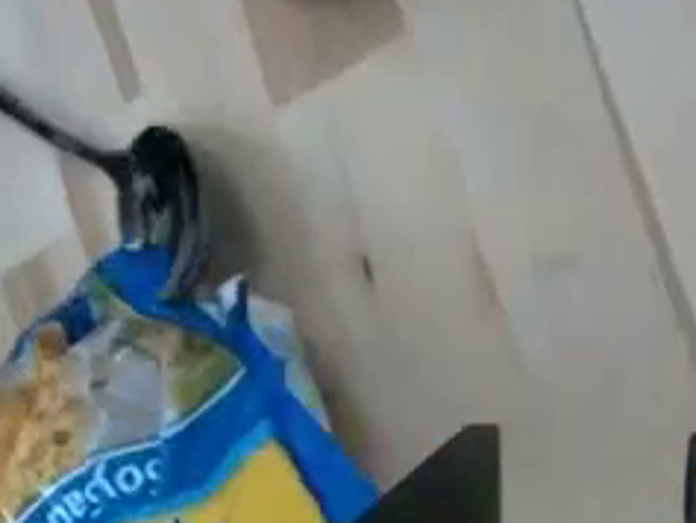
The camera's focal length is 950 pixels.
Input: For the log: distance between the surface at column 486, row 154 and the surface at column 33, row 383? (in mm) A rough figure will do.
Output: 130 mm
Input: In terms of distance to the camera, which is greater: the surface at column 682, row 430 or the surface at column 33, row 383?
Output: The surface at column 33, row 383
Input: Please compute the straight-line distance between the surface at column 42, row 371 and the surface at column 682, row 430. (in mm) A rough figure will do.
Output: 160 mm
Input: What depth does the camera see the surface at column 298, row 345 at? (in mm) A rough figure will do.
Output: 239 mm
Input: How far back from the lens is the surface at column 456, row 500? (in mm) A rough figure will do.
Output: 82 mm
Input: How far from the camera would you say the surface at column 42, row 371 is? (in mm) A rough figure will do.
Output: 257 mm
